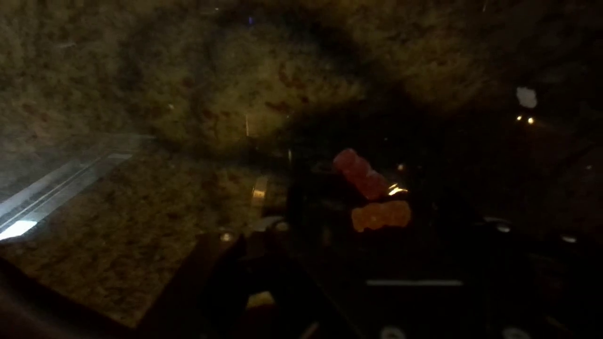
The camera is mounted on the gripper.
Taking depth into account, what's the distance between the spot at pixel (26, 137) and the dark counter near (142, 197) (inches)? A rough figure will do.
roughly 2 in
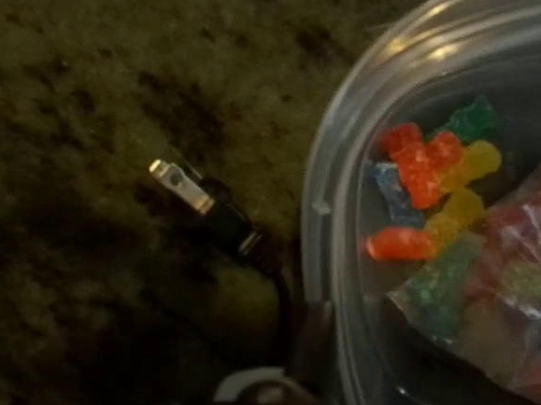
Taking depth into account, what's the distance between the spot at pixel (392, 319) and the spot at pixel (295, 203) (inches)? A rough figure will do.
roughly 2 in
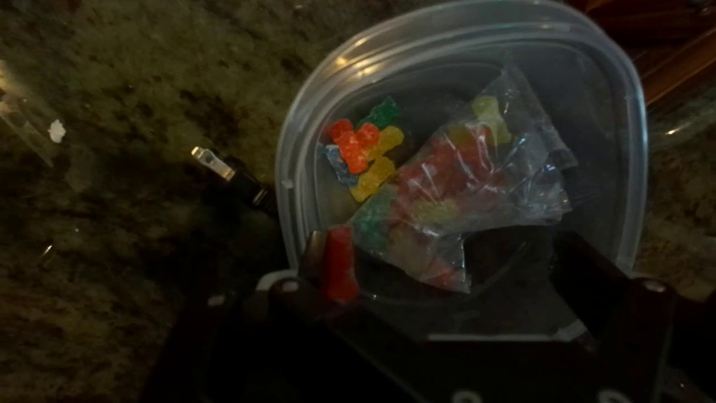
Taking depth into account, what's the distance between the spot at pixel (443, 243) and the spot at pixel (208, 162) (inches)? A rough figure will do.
roughly 5 in
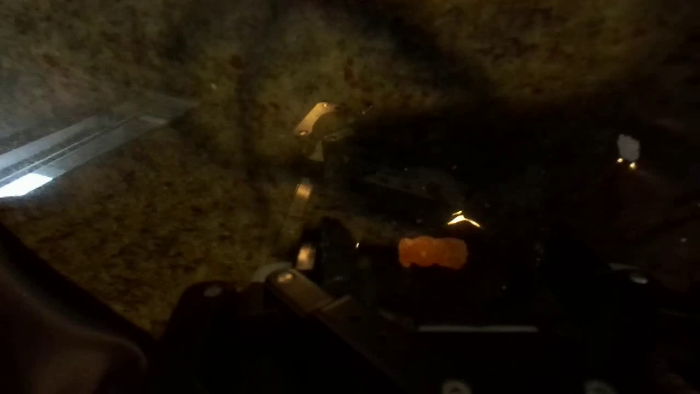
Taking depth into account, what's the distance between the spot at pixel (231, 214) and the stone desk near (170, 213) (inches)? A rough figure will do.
roughly 1 in
